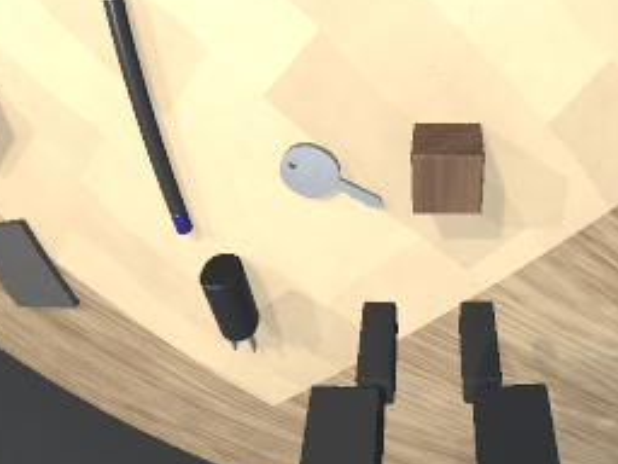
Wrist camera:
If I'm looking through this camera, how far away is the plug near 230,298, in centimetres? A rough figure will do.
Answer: 27 centimetres
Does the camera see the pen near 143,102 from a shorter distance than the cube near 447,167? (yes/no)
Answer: no
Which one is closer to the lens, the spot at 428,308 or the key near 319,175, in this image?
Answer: the key near 319,175
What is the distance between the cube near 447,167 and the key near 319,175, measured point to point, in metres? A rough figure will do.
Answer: 0.07 metres
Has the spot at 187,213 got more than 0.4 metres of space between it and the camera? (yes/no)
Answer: no
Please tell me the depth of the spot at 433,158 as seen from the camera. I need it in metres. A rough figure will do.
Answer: 0.19 metres
